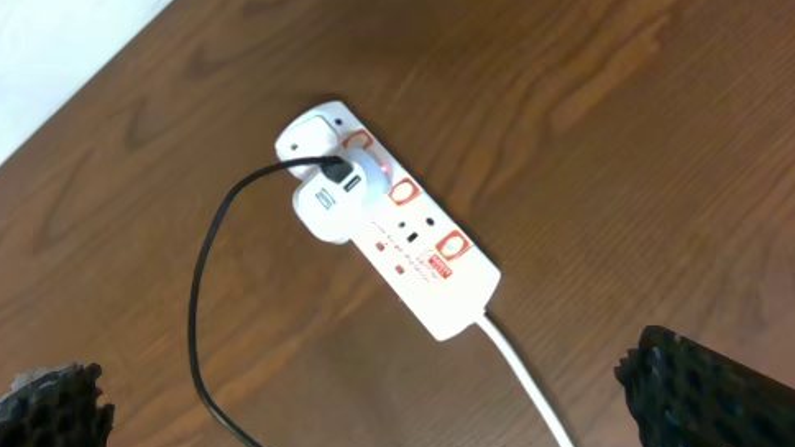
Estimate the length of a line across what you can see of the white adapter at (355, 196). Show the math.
True span ≈ 20.7 cm
Edge pixels: (288, 127), (475, 321)
Span in pixels = √((475 − 288)² + (321 − 127)²) = 269 px
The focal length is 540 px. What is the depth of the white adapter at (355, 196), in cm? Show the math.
Distance from the camera = focal length × true span / span in pixels = 540 × 20.7 / 269 = 41.6 cm
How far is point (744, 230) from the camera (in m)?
0.358
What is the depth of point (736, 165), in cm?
36.7
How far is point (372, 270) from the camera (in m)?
0.422
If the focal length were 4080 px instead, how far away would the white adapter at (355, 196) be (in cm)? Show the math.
Distance from the camera = focal length × true span / span in pixels = 4080 × 20.7 / 269 = 314.0 cm
